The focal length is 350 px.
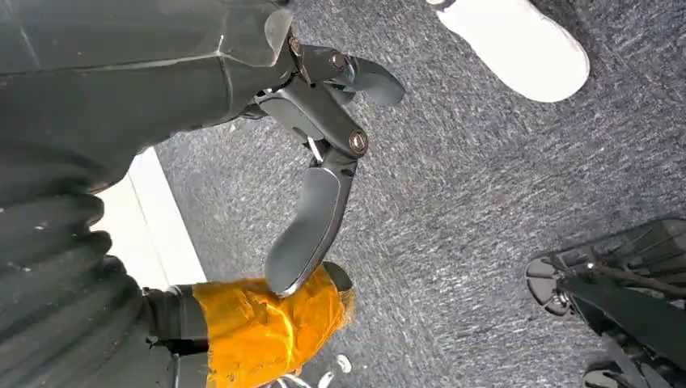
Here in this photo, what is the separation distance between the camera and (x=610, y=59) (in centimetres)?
45.3

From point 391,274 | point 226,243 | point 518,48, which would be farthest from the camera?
point 226,243

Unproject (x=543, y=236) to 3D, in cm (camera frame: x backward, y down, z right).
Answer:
(-53.6, 6.3, 30.2)

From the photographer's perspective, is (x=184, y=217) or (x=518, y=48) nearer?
(x=518, y=48)

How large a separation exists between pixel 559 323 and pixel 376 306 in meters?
0.35

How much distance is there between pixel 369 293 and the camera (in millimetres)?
768

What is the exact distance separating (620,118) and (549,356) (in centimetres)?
37.9

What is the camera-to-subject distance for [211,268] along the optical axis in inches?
45.13

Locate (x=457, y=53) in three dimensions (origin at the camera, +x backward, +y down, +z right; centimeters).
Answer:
(-58.6, -24.2, 18.4)

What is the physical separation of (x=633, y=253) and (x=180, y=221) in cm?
126.0

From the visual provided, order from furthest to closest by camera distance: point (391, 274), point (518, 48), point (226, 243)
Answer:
point (226, 243)
point (391, 274)
point (518, 48)

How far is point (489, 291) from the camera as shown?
0.60 m

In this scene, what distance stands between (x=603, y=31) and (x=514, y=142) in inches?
7.02

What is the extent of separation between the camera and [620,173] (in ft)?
1.52

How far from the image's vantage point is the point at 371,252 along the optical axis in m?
0.75

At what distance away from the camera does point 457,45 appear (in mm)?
584

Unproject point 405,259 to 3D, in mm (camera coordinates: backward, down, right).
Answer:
(-701, 128, 114)

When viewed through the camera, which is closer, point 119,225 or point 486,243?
point 486,243

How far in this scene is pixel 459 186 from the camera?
61.1 centimetres

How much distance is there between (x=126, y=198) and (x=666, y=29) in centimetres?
143.6

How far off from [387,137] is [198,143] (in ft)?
2.28

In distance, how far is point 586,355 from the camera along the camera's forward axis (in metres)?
0.52
